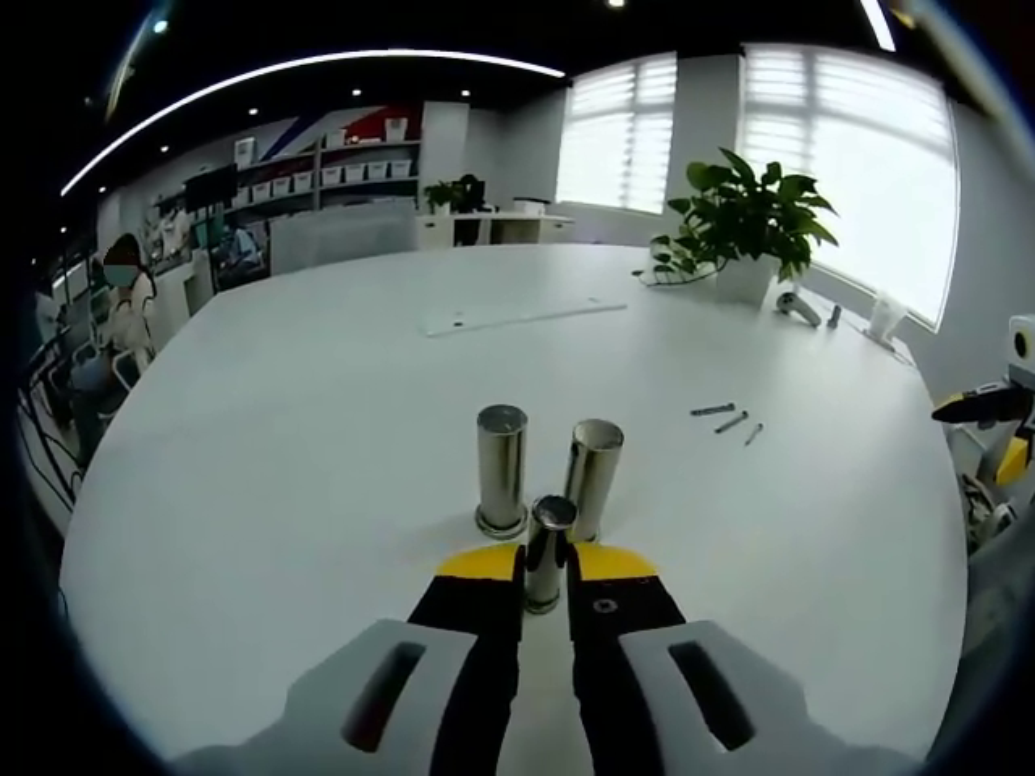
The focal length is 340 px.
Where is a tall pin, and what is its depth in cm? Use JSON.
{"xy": [498, 469], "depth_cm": 13.5}
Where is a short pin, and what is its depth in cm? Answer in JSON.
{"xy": [552, 542], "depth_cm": 9.8}
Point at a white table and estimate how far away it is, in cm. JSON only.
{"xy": [322, 421], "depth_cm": 21.2}
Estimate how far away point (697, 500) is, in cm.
18.1
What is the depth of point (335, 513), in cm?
15.1
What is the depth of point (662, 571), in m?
0.14
